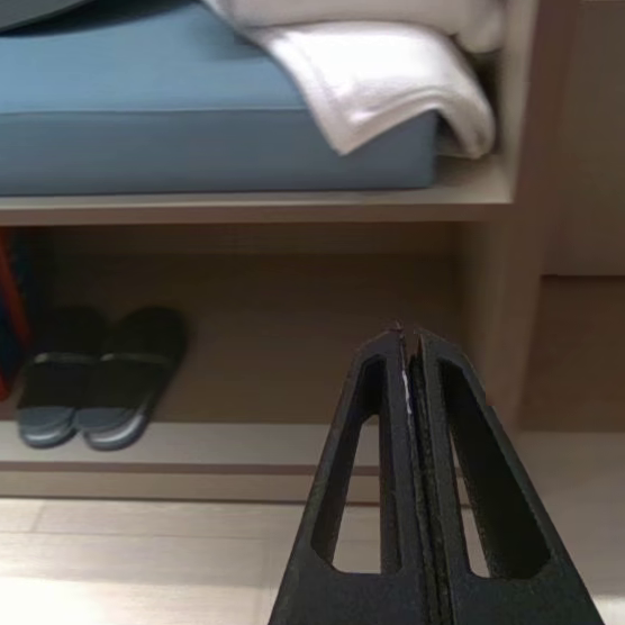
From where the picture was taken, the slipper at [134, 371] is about 1002 mm away.
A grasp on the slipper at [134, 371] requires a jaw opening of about 101 mm.
